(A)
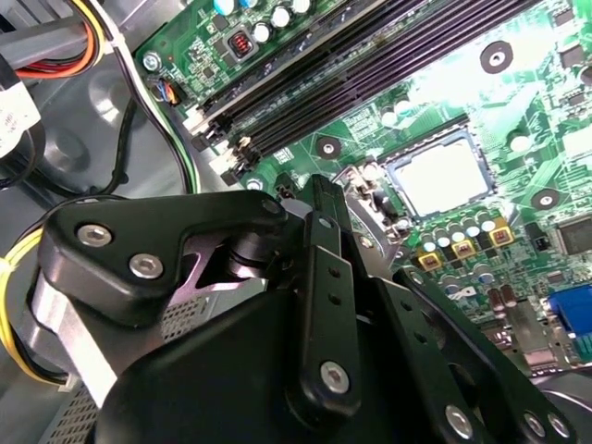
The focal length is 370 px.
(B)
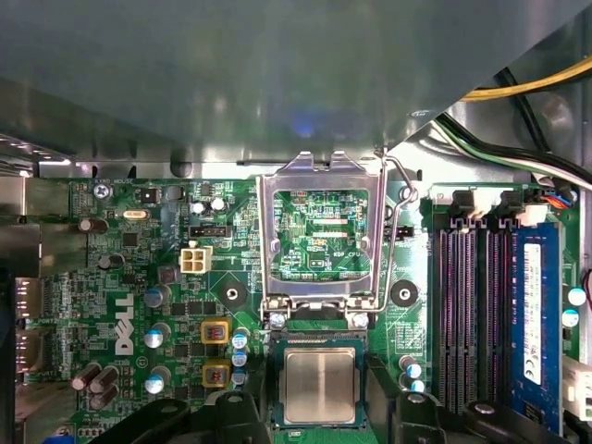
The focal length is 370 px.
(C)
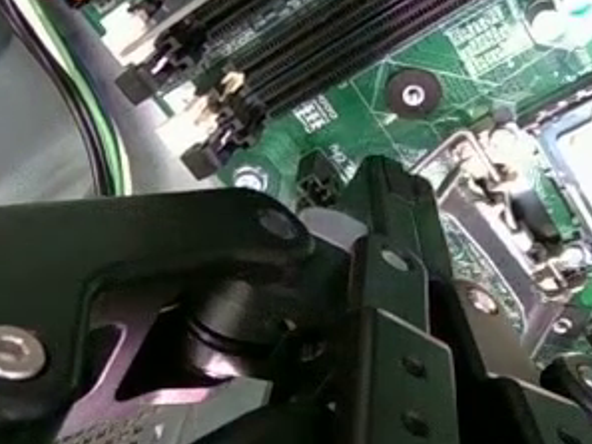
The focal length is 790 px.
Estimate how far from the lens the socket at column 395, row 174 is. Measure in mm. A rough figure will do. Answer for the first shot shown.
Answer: 169 millimeters
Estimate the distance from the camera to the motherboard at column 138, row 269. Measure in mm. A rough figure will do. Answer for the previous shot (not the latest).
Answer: 157 millimeters
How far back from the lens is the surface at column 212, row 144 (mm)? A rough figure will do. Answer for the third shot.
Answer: 163 millimeters
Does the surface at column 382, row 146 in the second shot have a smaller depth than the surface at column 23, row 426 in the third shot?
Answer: no
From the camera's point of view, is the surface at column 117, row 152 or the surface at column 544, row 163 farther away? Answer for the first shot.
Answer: the surface at column 117, row 152
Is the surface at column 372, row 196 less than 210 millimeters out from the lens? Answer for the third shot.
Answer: yes
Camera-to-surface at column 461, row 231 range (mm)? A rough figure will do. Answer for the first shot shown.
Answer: 181 millimeters
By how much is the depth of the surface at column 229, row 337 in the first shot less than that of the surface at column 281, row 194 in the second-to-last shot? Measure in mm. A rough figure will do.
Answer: 89 millimeters
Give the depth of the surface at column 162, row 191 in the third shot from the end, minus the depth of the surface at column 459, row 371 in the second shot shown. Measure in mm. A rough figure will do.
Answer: 56 millimeters
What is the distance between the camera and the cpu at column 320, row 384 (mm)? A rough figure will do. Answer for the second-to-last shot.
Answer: 152 millimeters
